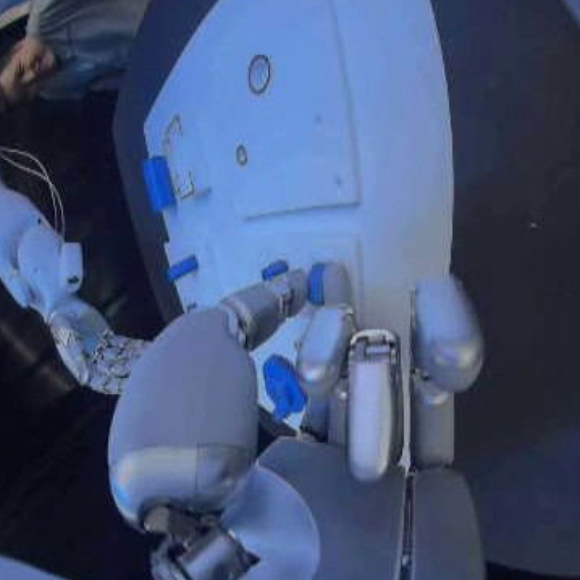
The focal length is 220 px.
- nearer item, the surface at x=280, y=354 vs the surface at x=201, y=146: The surface at x=201, y=146
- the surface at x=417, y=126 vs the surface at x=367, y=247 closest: The surface at x=417, y=126
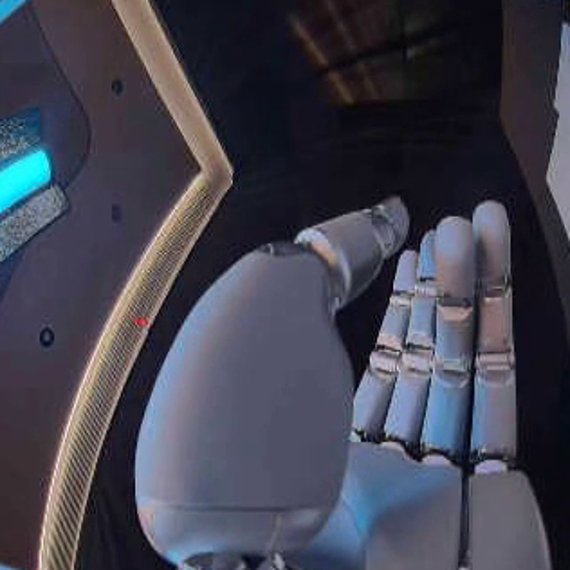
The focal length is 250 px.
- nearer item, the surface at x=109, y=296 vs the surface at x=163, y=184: The surface at x=109, y=296
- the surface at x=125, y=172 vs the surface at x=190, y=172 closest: The surface at x=125, y=172
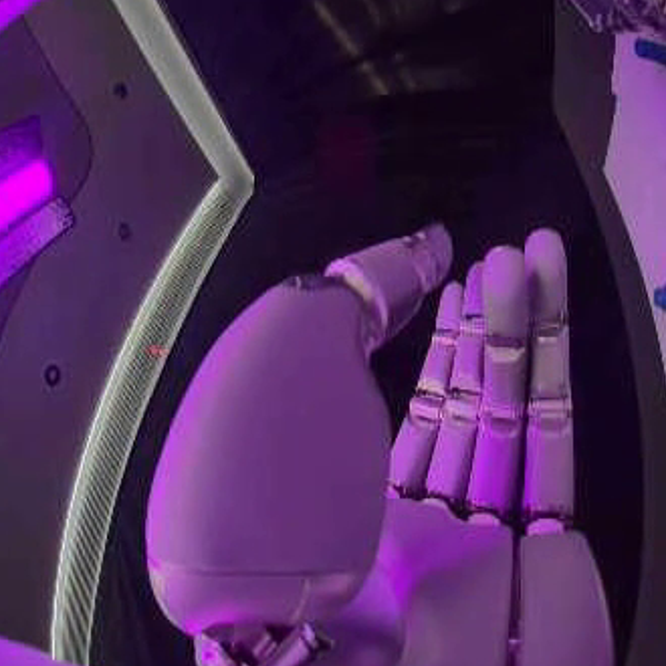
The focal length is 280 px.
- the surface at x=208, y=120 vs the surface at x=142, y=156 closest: The surface at x=142, y=156
